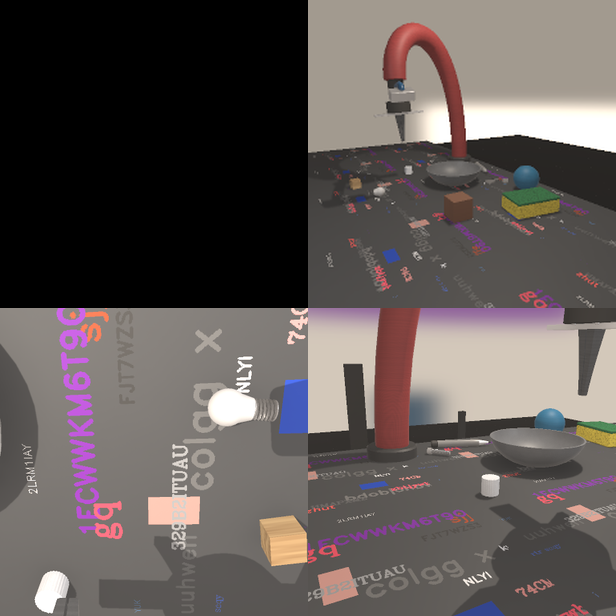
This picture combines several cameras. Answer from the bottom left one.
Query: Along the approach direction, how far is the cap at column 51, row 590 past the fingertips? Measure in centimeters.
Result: About 10.4 centimeters.
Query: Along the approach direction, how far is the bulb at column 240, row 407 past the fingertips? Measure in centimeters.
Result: About 10.3 centimeters.
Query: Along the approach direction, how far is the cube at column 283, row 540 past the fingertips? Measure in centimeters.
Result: About 9.5 centimeters.
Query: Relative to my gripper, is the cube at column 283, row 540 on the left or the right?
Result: Right.
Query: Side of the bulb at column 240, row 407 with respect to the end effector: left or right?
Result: Right.
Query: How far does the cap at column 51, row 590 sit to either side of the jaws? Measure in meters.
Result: 0.030 meters to the left.
